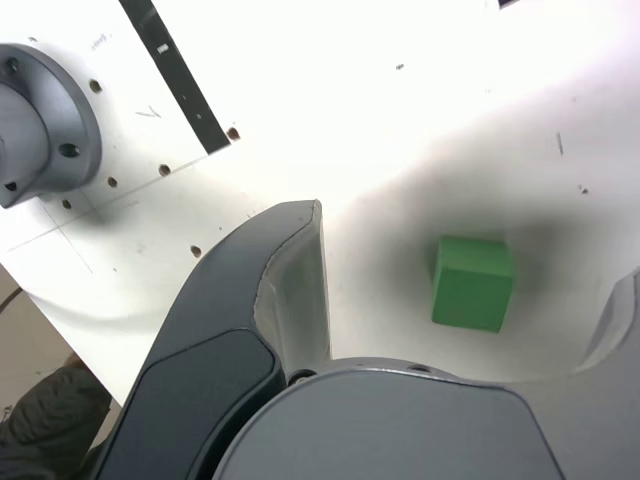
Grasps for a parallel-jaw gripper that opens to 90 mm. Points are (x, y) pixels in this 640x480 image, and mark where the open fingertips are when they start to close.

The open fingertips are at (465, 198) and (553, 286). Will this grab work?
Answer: No

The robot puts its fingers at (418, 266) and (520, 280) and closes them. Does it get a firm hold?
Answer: Yes

